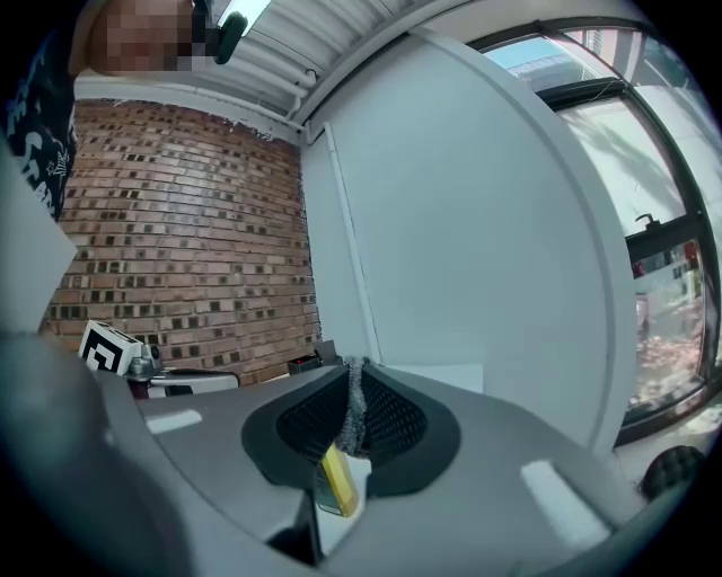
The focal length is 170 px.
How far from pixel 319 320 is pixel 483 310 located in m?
0.855

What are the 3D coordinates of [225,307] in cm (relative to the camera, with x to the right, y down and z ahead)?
(-61.0, 11.1, 64.7)

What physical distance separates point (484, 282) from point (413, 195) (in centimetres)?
41.6

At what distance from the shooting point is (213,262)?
0.642m

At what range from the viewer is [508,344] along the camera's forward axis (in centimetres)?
40.5

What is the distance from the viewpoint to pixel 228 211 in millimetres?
725

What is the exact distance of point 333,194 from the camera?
0.925 m

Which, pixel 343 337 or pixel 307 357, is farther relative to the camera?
pixel 343 337

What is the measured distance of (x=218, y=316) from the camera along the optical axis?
0.616 m

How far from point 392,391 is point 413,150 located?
0.836 m

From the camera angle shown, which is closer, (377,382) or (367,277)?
(377,382)

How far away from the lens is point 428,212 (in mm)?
578

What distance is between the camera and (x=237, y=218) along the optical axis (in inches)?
29.96

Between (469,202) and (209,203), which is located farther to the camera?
(209,203)

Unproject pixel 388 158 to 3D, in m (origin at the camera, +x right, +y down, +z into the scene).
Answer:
(0.135, -0.579, 0.678)

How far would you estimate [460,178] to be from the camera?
487 millimetres

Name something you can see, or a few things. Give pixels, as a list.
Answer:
- yellow bottle (335, 482)

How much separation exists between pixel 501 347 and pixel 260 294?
1.027 metres
